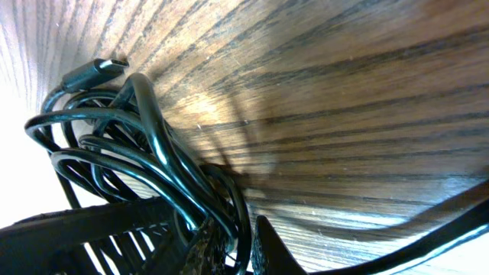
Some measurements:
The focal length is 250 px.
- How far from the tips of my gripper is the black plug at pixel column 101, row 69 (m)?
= 0.088
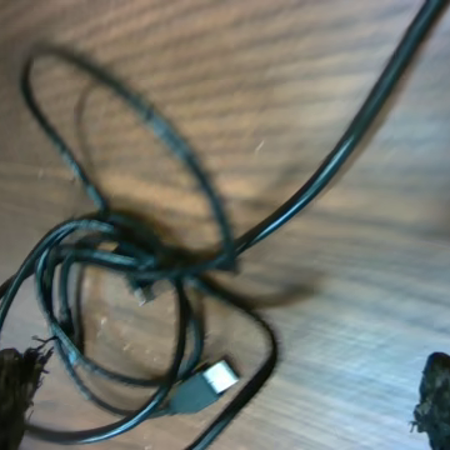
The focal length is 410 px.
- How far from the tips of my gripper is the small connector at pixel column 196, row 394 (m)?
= 0.114
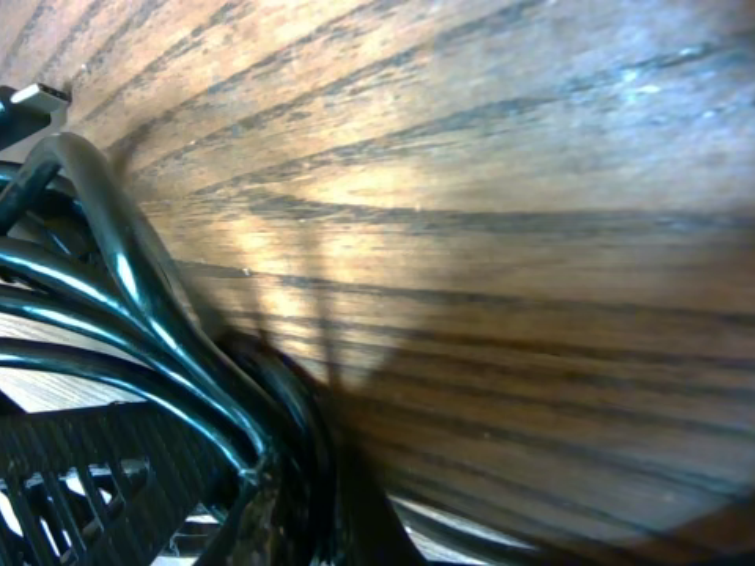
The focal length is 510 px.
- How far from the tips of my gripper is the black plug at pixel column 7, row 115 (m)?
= 0.092
